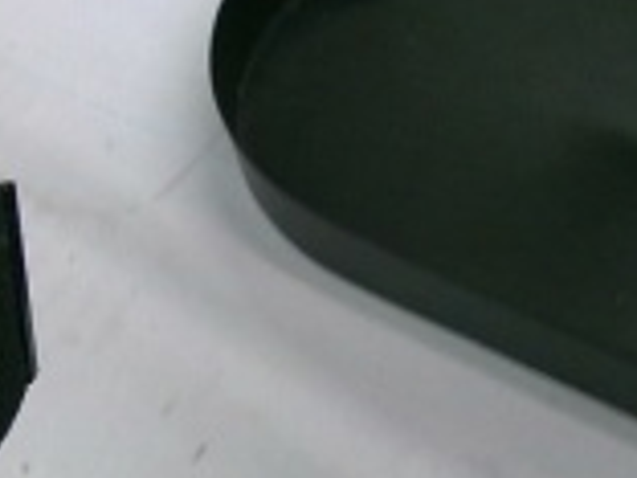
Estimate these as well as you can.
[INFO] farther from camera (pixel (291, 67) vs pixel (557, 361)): Pixel (291, 67).
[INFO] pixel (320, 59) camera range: 11.0 in.
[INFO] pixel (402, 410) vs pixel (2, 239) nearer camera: Pixel (2, 239).
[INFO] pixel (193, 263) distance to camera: 9.7 in.
